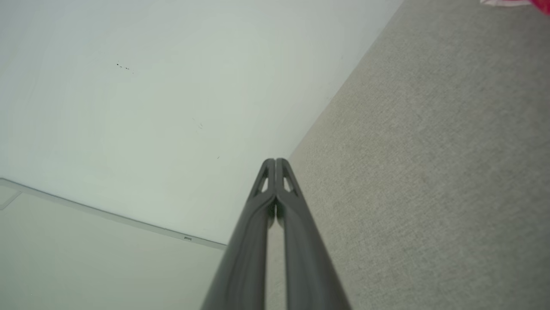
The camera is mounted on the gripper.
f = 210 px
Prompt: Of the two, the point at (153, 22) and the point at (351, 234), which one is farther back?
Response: point at (153, 22)

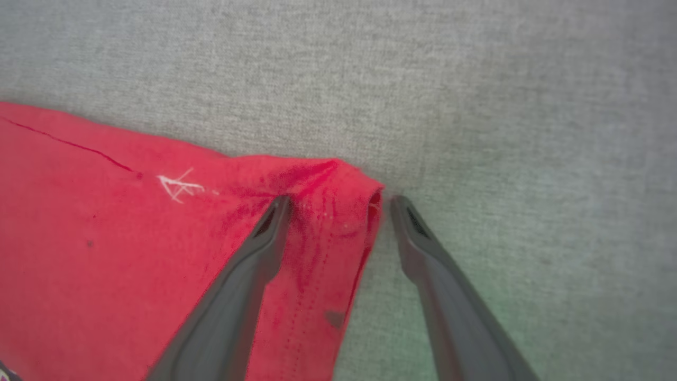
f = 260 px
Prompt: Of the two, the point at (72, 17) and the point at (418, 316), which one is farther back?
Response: point at (72, 17)

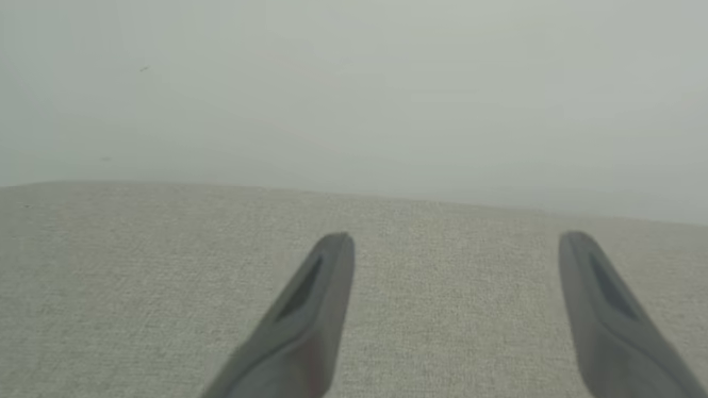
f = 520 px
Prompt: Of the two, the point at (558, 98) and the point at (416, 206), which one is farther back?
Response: point at (558, 98)

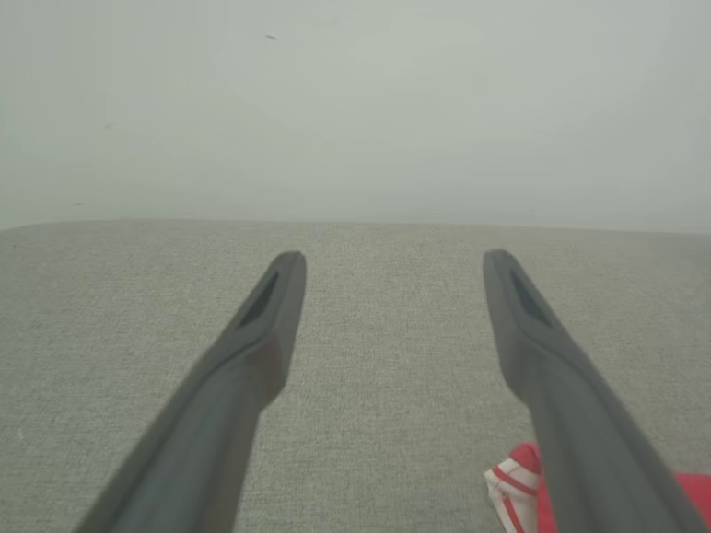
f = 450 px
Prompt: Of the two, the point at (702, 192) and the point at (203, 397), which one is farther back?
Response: point at (702, 192)

